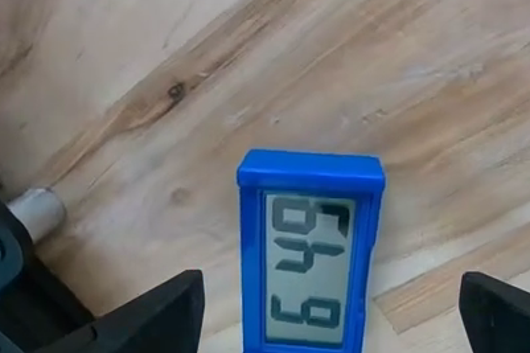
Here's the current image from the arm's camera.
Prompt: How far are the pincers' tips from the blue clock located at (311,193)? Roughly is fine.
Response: That's about 1 in.

